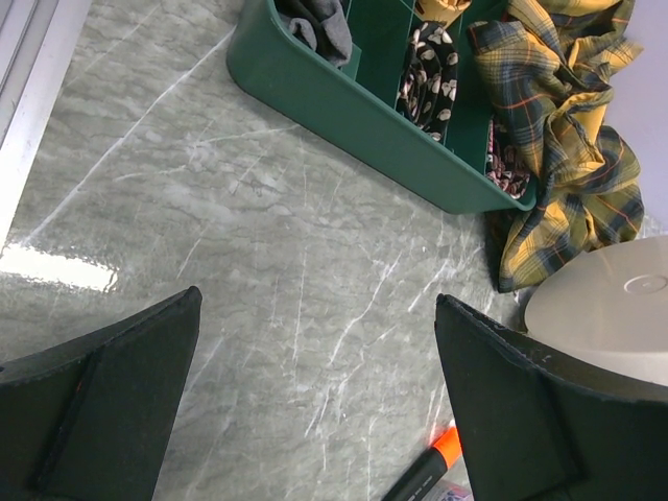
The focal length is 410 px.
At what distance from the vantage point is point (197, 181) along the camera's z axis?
0.282 metres

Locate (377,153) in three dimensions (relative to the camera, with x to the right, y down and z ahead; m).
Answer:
(0.038, -0.085, 0.351)

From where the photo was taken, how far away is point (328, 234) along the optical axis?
345 mm

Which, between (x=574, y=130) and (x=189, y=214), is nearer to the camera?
(x=189, y=214)

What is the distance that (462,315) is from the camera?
4.71 inches

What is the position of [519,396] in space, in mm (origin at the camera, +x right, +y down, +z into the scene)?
(38, 29, 82)

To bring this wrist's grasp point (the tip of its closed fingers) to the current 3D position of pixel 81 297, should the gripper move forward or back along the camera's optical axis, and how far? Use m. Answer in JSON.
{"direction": "forward", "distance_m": 0.085}

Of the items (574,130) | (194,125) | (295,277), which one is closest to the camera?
(194,125)

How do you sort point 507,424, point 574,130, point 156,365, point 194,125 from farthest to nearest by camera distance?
point 574,130 → point 194,125 → point 156,365 → point 507,424

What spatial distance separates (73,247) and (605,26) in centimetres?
53.7

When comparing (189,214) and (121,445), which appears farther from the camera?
(189,214)

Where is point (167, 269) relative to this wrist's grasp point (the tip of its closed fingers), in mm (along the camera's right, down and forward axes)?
(-101, -7, 115)

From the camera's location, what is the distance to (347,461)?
1.085 feet

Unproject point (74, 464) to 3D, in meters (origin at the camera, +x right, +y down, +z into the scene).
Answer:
(-0.050, 0.041, 0.078)

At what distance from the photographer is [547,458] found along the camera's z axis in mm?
72

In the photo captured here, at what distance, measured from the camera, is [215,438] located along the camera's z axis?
0.887 ft

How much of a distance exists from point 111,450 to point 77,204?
192 millimetres

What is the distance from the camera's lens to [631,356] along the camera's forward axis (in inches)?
13.39

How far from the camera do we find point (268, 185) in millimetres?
316

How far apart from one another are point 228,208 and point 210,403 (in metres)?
0.134

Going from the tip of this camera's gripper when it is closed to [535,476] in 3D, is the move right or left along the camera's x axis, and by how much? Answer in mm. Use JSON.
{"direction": "right", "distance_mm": 44}

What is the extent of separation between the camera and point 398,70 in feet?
1.052

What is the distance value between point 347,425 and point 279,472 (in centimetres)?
6.7

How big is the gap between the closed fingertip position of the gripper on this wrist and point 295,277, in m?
0.173

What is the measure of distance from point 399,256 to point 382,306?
53mm

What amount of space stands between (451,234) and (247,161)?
0.796ft

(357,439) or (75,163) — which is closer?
(75,163)
